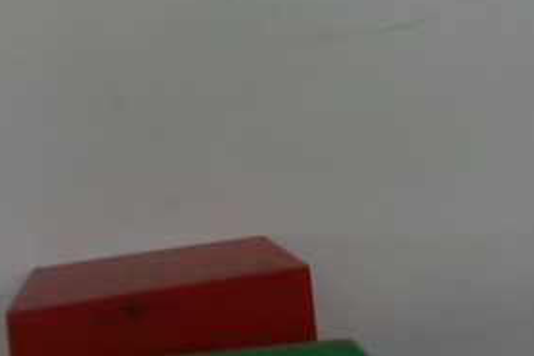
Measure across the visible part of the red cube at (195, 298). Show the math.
Actual size ≈ 5.8 cm
Endpoints: (9, 319), (311, 286)
Size in pixels = sqrt((311 - 9)^2 + (319 - 286)^2) = 304 px
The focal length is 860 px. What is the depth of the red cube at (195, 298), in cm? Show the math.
Depth = focal length * actual size / size in pixels = 860 * 5.8 / 304 = 16.4 cm
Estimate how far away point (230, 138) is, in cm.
19.2
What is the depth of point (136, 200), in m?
0.193
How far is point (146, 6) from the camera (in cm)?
18.8
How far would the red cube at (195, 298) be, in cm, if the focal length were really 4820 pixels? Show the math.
Depth = focal length * actual size / size in pixels = 4820 * 5.8 / 304 = 92.0 cm
